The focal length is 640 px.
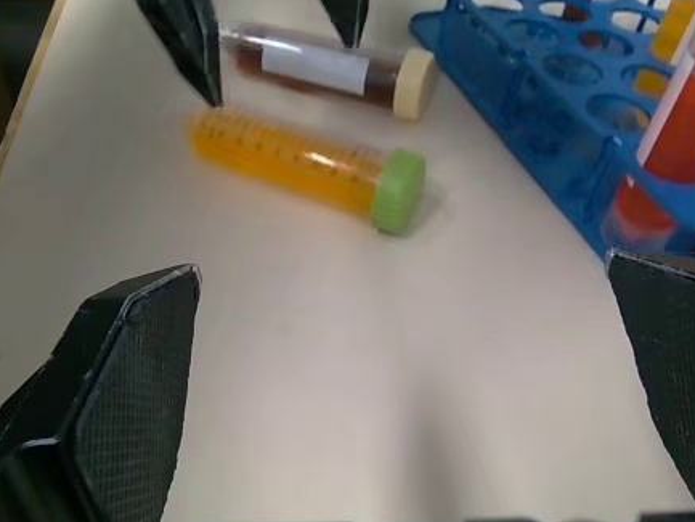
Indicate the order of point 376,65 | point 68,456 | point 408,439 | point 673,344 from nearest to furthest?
point 68,456, point 673,344, point 408,439, point 376,65

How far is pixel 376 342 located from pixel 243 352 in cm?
4.6

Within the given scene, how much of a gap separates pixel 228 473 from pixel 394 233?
0.384 feet

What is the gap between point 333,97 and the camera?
327 millimetres

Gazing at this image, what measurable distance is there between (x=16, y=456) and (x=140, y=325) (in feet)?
0.075

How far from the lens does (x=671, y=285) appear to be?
8.5cm

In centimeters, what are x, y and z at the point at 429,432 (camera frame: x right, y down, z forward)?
(2.6, 5.4, 20.0)

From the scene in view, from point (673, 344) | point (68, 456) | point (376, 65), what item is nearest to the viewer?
point (68, 456)

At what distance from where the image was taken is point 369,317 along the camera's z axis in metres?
0.231

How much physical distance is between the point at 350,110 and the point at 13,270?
171 mm

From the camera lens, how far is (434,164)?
0.970 feet

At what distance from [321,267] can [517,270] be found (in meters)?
0.078

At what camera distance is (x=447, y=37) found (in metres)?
0.351

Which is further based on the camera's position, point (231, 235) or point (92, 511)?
point (231, 235)

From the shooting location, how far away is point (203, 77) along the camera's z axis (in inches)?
9.29

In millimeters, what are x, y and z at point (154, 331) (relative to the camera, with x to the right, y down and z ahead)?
(-25, 9, 82)

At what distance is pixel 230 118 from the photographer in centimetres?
28.1

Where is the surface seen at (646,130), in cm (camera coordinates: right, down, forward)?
(11.0, -4.8, 23.4)

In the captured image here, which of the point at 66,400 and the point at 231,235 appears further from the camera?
the point at 231,235

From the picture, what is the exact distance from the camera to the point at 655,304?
8.9 centimetres

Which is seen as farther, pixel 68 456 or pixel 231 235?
pixel 231 235

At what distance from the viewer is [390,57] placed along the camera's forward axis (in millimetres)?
309

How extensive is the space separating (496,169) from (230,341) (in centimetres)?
15.2
